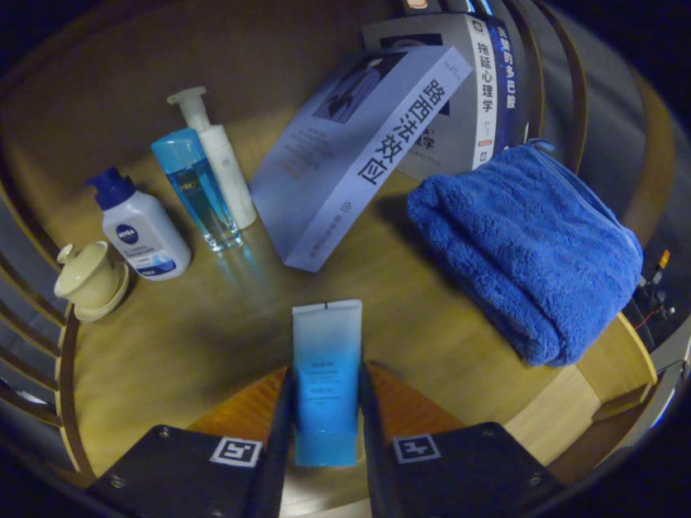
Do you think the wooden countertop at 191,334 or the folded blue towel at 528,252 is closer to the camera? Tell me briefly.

Going with the folded blue towel.

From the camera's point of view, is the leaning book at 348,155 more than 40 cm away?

no

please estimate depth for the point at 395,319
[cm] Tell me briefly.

Roughly 17.8 cm.

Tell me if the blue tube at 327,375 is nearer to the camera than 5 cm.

no

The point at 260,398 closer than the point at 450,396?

yes

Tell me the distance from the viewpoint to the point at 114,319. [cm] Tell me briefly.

Close to 18.9 cm.

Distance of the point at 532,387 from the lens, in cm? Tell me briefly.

Roughly 12.5 cm.

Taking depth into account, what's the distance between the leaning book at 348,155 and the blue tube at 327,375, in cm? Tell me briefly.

Around 15.8 cm, point to point.

